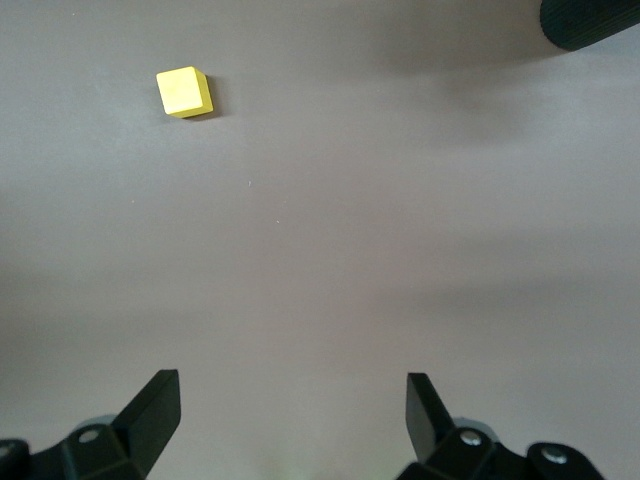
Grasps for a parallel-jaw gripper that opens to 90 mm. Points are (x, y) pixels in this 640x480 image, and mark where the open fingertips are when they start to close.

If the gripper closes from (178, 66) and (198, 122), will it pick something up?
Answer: Yes

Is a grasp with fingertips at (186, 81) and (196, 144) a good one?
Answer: No

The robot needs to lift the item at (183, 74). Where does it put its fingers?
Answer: [[158, 100], [218, 86]]

